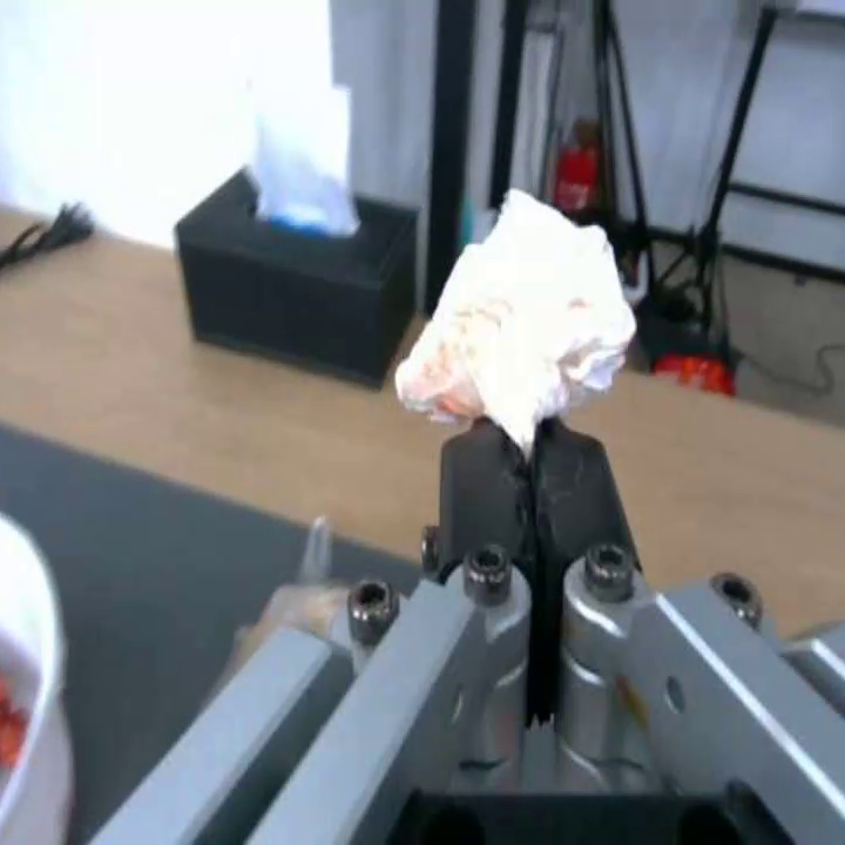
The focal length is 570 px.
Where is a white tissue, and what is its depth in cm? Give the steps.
Location: (527, 336)
Opposite edges: (446, 286), (612, 378)
Apparent size = sqrt((612 - 446)**2 + (378 - 286)**2) = 190 px
True size ~ 4.0 cm
Distance = focal length * true size / apparent size = 570 * 4.0 / 190 = 12.0 cm
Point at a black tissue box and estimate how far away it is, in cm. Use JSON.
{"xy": [304, 297], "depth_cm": 50.0}
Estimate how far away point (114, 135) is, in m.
0.620
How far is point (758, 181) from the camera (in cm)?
252.1
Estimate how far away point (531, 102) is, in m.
1.552
